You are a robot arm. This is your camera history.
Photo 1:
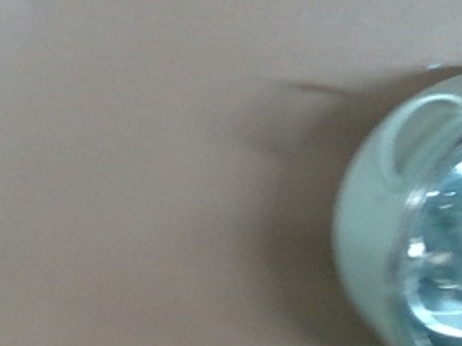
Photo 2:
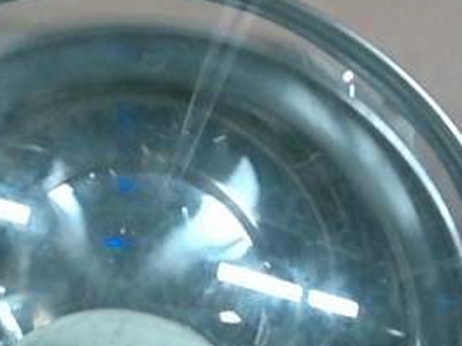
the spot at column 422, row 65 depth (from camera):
363 millimeters
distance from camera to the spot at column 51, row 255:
293 millimeters
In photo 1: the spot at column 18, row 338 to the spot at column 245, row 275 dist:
205 millimeters
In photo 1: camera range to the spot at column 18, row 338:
570 millimeters
